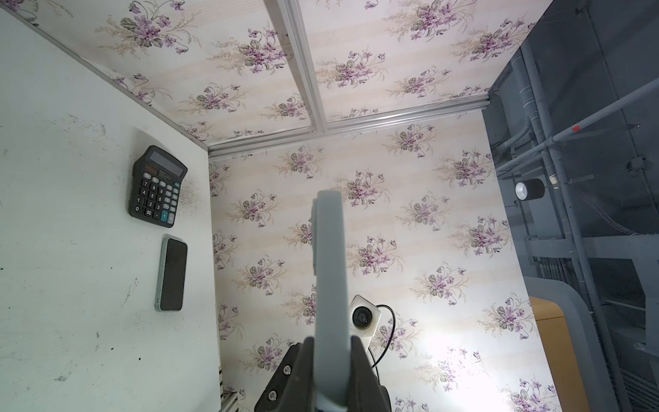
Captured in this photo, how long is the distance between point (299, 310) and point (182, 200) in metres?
0.464

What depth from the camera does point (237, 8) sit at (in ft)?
1.524

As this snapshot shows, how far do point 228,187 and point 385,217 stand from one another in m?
0.551

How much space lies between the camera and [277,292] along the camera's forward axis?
0.840 meters

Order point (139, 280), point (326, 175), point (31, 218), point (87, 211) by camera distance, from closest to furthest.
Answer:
point (31, 218) < point (87, 211) < point (139, 280) < point (326, 175)

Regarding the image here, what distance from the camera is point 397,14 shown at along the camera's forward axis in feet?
1.724

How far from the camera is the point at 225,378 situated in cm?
81.0

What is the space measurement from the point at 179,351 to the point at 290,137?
0.642 meters

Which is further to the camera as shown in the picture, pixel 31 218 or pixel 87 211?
pixel 87 211

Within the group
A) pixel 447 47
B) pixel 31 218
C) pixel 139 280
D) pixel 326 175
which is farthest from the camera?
pixel 326 175

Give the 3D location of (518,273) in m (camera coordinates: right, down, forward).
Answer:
(0.590, 0.197, 0.788)

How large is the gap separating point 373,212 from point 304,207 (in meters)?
0.234

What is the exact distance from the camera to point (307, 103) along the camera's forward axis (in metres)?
0.751

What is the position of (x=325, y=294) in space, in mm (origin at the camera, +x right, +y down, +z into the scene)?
(-1, 26, 79)

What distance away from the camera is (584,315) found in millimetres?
1890

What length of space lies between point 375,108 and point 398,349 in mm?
714

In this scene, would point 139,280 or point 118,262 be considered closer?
point 118,262

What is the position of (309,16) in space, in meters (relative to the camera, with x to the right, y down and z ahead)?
(-0.040, -0.350, 0.500)

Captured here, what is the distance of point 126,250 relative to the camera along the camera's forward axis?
1.593 ft

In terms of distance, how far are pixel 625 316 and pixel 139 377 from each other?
306.0 centimetres

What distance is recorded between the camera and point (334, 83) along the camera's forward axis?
692 mm

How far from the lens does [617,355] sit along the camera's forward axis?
1.894 m

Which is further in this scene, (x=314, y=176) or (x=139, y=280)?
(x=314, y=176)
